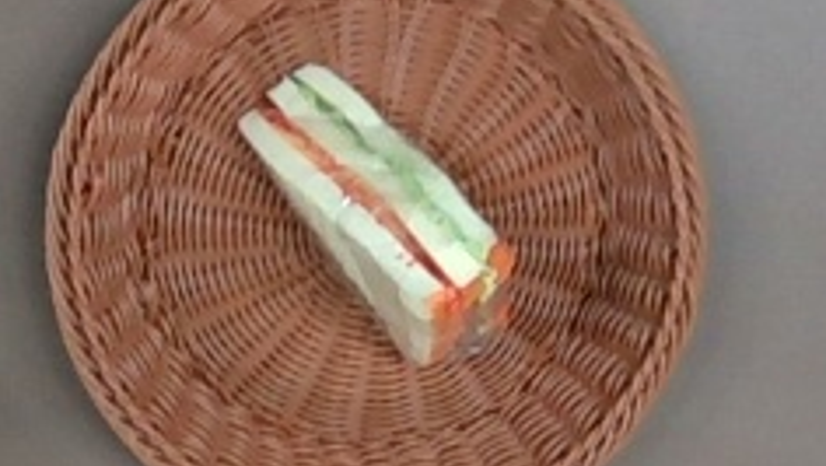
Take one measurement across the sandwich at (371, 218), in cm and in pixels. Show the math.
Real size ≈ 5.9 cm
Edges: (329, 251), (438, 169)
Apparent size = √((438 − 329)² + (251 − 169)²) = 136 px
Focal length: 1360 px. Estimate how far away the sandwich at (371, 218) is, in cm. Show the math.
Distance from the camera = focal length × real size ÷ apparent size = 1360 × 5.9 ÷ 136 = 59.0 cm
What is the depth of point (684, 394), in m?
0.675
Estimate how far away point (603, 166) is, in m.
0.634
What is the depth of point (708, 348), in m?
0.671
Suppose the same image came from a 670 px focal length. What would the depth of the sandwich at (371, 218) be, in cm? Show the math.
Distance from the camera = focal length × real size ÷ apparent size = 670 × 5.9 ÷ 136 = 29.1 cm
